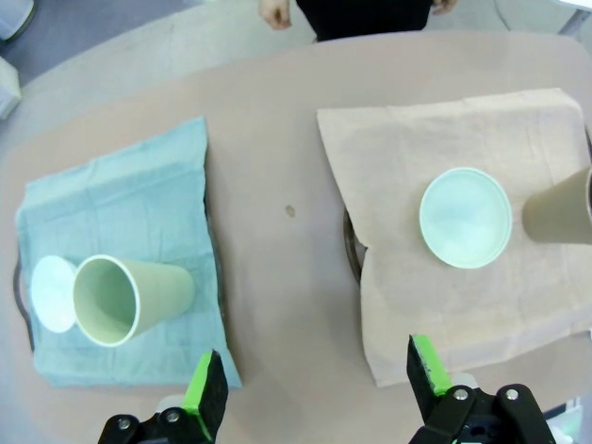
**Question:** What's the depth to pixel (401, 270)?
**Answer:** 0.403 m

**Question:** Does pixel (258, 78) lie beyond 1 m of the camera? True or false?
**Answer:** False

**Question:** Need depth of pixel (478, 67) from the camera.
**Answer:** 0.451 m

